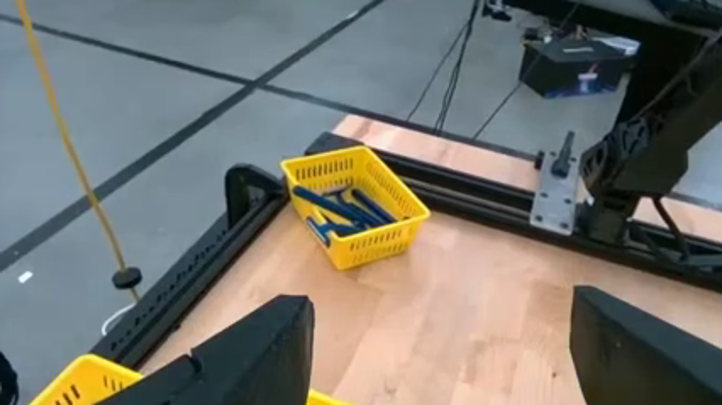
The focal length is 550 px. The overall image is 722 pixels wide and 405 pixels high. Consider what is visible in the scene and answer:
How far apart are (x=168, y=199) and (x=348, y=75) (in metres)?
1.334

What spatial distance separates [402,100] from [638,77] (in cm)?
182.1

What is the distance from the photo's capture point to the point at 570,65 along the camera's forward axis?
2.856 metres

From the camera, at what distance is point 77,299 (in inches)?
62.88

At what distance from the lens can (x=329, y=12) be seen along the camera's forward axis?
375.9 centimetres

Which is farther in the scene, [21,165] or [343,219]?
[21,165]

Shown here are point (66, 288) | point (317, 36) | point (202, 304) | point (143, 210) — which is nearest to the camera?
point (202, 304)

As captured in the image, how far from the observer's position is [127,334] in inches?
18.56

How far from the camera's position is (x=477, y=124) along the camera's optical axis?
2.619 m

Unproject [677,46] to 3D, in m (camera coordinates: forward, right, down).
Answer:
(0.917, 0.546, -0.269)

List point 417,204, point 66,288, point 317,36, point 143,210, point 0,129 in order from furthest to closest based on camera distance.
point 317,36
point 0,129
point 143,210
point 66,288
point 417,204

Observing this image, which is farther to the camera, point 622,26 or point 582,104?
point 582,104

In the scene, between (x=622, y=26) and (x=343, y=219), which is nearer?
(x=343, y=219)

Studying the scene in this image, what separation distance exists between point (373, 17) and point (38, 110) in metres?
2.173

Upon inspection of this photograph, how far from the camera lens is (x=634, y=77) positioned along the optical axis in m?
0.994

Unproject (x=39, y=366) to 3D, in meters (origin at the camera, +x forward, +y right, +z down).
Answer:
(1.414, -0.809, 0.416)

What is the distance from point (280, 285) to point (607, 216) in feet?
1.187

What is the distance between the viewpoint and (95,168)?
6.986 feet

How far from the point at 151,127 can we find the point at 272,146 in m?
0.535

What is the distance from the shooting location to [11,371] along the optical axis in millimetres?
1267

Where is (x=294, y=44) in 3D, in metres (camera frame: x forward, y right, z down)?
(3.261, -0.389, -0.926)

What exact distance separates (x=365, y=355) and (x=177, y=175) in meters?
1.800

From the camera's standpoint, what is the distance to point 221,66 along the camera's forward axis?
294.5cm
